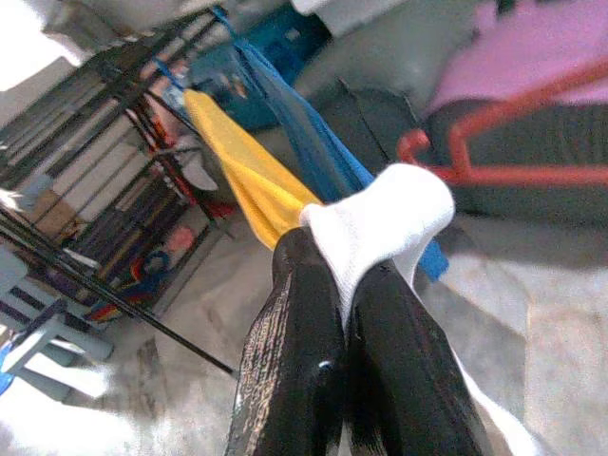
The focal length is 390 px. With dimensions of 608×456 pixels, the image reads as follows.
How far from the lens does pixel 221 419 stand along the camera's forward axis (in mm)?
1054

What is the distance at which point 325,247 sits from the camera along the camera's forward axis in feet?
0.267

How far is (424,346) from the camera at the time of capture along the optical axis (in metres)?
0.061

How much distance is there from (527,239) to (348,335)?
101.6 centimetres

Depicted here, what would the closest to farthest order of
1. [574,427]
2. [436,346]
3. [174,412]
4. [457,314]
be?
[436,346] → [574,427] → [457,314] → [174,412]

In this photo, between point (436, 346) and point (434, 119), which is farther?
point (434, 119)

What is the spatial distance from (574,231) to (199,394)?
43.35 inches

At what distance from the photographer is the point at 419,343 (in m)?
0.061

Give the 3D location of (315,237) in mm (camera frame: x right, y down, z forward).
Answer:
(2, 2, 87)

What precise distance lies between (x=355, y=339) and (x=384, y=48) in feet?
2.871

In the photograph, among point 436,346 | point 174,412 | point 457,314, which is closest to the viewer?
point 436,346

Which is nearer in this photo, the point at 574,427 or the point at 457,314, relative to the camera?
the point at 574,427

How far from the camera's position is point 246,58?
0.723m

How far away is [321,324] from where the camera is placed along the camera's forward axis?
62mm

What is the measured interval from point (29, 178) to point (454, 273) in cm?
89.6

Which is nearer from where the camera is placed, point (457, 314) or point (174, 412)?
point (457, 314)

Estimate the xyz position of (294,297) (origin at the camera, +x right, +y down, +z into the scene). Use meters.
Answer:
(-0.002, 0.012, 0.066)

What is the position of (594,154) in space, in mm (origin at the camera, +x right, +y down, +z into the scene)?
(500, -124, 662)

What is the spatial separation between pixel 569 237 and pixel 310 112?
684 millimetres

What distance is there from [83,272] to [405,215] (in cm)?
108.7

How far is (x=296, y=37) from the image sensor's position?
105.6 cm

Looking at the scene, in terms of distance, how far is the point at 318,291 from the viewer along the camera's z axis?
2.66 inches

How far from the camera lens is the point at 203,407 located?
1.117 meters
